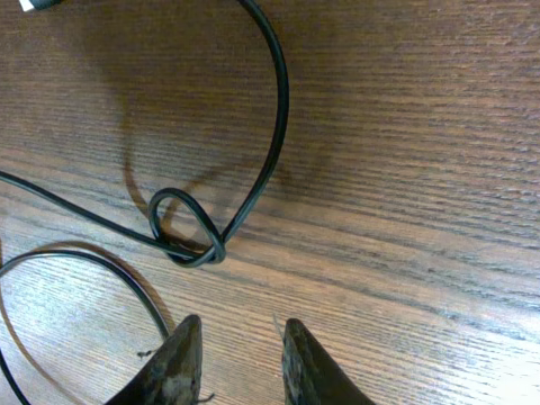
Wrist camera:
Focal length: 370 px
i need the depth for the point at 39,187
Tell me briefly. 17.4 centimeters from the camera.
i need the depth for the point at 66,43
Tell me briefly. 15.2 centimeters from the camera.
i need the depth for the point at 396,173
Tell me briefly. 11.9 centimeters from the camera.
i need the depth for the point at 473,98
Tell me briefly. 10.8 centimeters from the camera.
i need the depth for the point at 250,327
Tell me briefly. 14.9 centimeters from the camera.
i need the depth for the point at 478,289
Tell me briefly. 11.7 centimeters from the camera.
Camera-to-point at 513,52 range? Tell me briefly. 10.2 centimeters or so.
Tell me the distance between the point at 513,52 and the point at 66,43. Tell me briefly. Looks like 16.4 centimeters.
